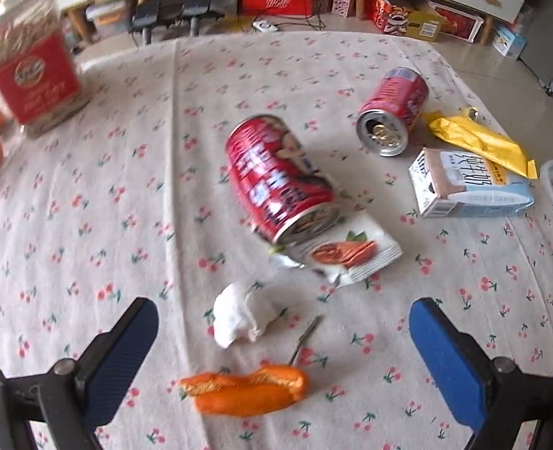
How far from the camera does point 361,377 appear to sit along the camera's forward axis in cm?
17.5

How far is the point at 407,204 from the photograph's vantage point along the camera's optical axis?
238mm

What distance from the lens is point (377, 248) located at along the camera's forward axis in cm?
19.3

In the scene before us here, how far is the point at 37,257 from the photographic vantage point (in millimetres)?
191

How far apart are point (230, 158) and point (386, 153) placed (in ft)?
0.46

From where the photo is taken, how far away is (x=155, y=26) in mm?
808

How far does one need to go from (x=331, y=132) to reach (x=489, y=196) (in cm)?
15.3

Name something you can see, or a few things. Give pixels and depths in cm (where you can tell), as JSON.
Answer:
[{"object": "snack wrapper", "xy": [345, 254], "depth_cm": 20.1}, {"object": "cherry-print tablecloth", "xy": [47, 261], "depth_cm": 19.0}, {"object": "orange peel", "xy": [248, 388], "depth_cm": 15.3}, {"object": "red-labelled jar", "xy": [35, 72]}, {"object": "red can", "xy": [281, 182], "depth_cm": 18.0}, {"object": "yellow wrapper", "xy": [482, 142], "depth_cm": 22.1}]

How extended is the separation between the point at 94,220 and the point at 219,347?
13.7 cm

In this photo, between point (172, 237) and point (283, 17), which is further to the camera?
point (283, 17)

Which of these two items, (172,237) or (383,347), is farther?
(172,237)

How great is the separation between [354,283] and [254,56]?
0.27 meters

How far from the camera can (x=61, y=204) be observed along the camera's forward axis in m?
0.21

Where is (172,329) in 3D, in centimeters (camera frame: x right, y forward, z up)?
(-6.6, 17.9, -6.6)

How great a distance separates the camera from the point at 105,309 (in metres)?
0.18

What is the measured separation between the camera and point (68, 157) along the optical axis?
0.24 m

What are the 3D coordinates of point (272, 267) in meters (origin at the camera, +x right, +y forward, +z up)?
(-0.003, 0.208, -0.029)

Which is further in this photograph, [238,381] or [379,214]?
[379,214]
